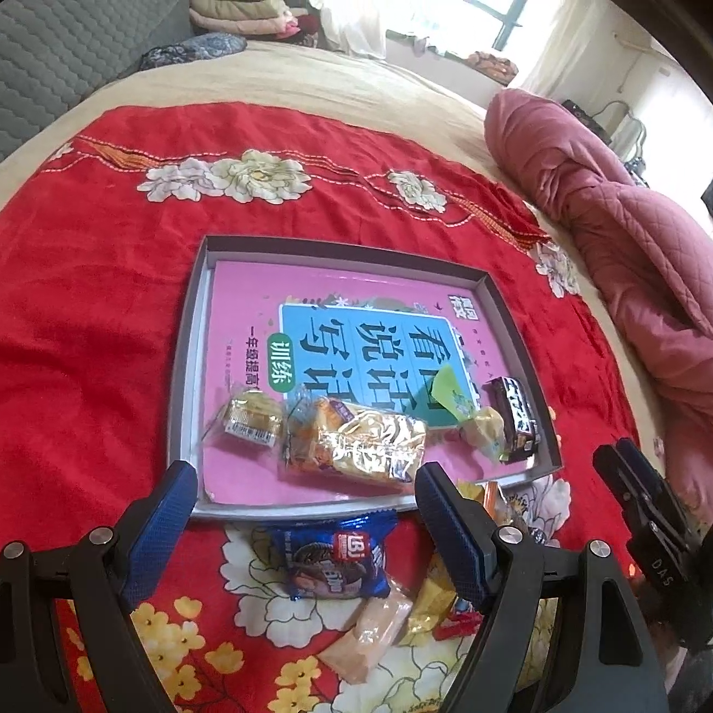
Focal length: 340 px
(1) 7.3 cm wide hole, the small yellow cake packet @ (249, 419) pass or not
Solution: Yes.
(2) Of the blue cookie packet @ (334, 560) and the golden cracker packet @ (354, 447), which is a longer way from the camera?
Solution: The golden cracker packet.
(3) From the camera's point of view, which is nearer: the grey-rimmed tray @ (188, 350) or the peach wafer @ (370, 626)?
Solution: The peach wafer.
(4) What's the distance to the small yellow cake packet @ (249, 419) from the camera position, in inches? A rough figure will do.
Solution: 8 in.
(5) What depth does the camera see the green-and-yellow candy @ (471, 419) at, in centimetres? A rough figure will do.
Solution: 23 cm.
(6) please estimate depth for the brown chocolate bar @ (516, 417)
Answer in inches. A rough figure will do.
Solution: 10 in.
